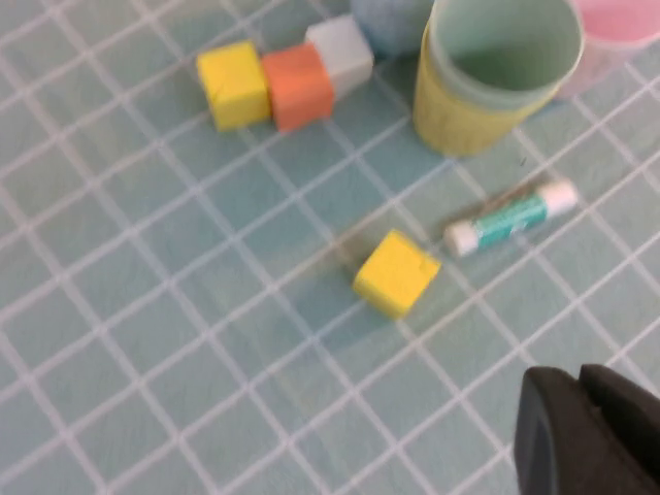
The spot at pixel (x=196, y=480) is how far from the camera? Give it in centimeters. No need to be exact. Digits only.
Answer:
35
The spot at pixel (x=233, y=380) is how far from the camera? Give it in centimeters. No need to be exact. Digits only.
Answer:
36
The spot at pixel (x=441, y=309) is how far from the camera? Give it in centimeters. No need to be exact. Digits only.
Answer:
38
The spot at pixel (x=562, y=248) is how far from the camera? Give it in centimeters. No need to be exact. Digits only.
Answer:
39
